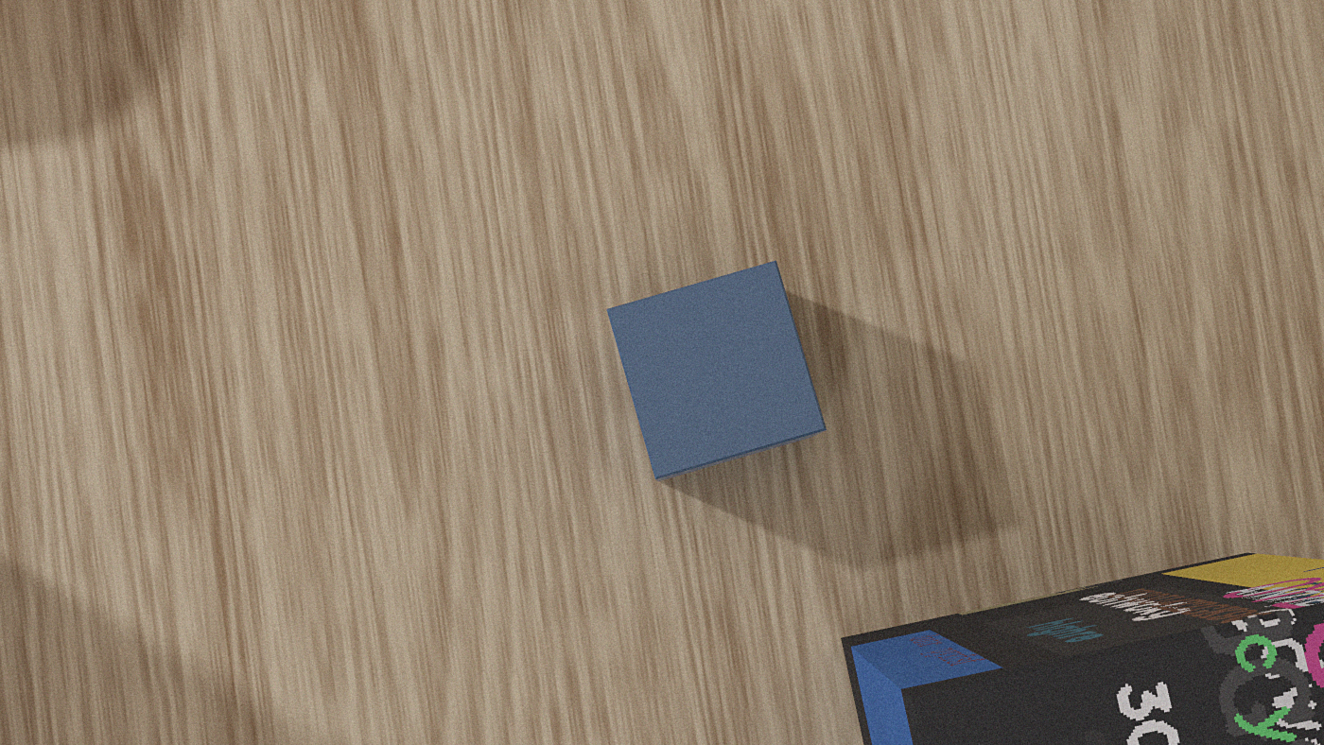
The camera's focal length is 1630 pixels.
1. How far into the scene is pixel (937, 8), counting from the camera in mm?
271 mm
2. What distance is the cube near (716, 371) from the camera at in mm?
240 mm
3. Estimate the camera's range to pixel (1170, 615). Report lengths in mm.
206 mm
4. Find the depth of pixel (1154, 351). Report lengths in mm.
266 mm
